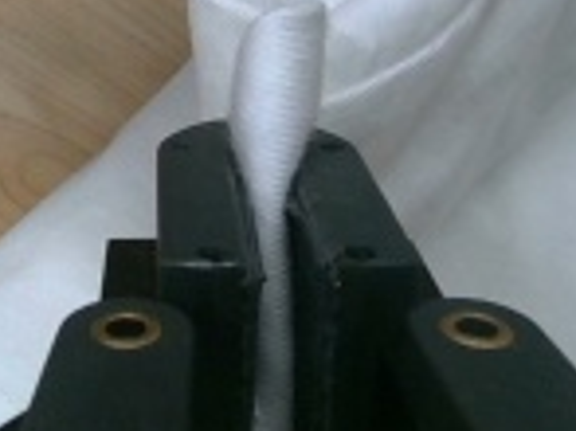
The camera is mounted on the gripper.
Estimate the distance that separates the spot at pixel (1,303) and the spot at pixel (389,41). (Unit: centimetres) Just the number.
10.1
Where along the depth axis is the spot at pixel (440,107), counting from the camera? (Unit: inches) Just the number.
5.9
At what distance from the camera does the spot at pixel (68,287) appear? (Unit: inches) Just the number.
7.1
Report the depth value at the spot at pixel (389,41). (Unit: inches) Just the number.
5.1
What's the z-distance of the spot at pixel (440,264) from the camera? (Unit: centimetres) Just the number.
20.0
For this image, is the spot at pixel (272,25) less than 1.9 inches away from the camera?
nope
